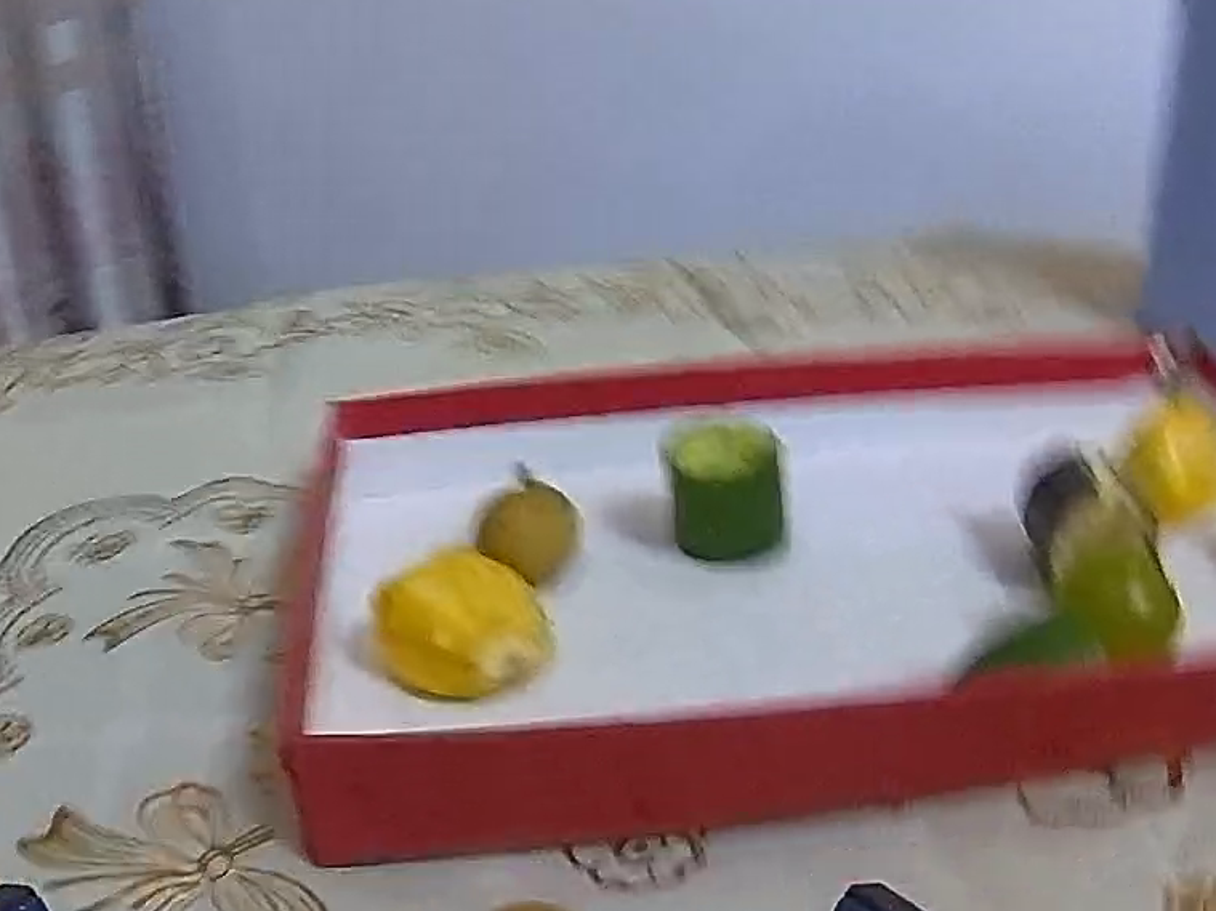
From the image, the width of the yellow fruit located at (457, 623) is estimated at 4.1 centimetres.
Of the two, the red box located at (555, 783) and the yellow fruit located at (457, 623), the one nearest the camera is the red box.
